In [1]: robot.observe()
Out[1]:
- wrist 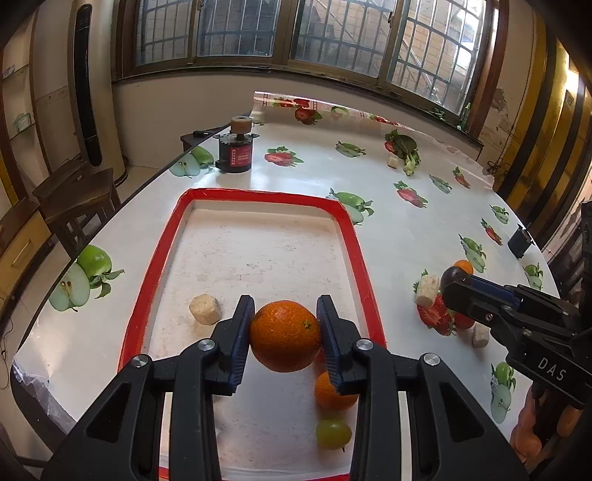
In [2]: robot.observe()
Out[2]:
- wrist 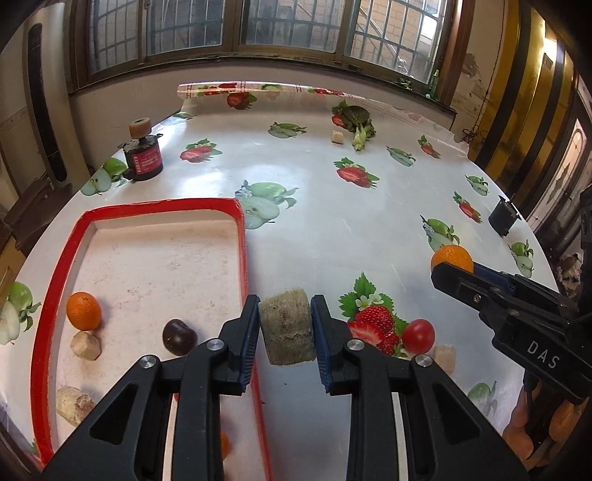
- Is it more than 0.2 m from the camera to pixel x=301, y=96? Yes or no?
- yes
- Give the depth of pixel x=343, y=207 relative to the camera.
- approx. 0.291 m
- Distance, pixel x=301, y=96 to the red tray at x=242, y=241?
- approx. 0.458 m
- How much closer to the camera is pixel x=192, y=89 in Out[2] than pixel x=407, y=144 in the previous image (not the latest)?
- 0.141 m
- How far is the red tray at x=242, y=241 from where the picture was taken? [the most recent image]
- approx. 0.203 m
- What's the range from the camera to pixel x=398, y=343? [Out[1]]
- approx. 0.194 m
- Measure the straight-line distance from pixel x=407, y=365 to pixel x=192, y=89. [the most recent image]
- approx. 0.567 m
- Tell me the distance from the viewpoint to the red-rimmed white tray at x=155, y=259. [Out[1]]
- approx. 0.191 m
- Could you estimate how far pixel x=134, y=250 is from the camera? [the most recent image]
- approx. 0.207 m
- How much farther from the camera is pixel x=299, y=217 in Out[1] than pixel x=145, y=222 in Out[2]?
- 0.071 m
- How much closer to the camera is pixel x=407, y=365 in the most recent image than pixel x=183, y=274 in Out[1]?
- 0.148 m
